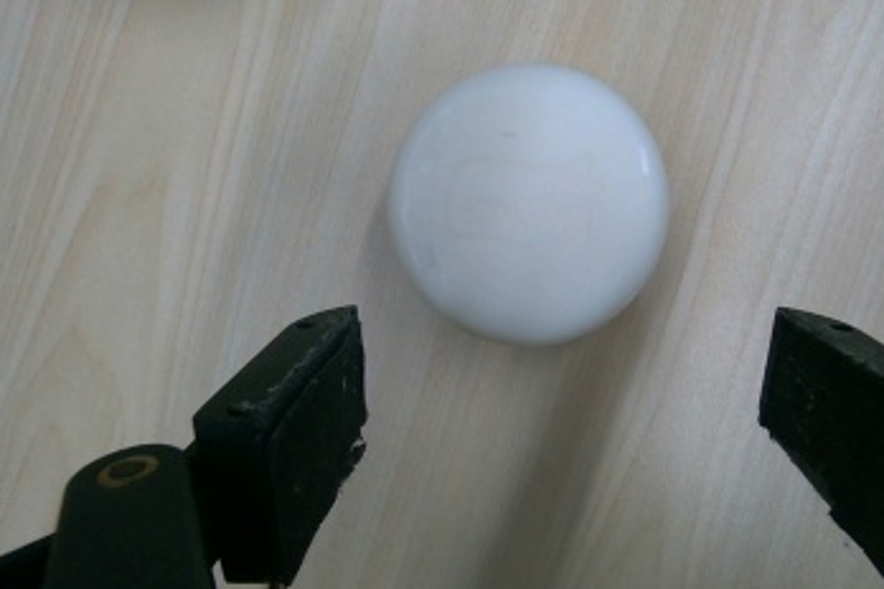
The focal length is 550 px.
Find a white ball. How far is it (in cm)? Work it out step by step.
Location: (529, 194)
Opposite edges: (389, 205), (666, 205)
Size in the image = 666 - 389 = 277 px
Physical size ~ 6.1 cm
Depth = focal length * physical size / size in the image = 550 * 6.1 / 277 = 12.1 cm
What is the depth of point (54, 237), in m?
0.17
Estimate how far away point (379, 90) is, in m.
0.16
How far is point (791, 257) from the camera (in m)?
0.15
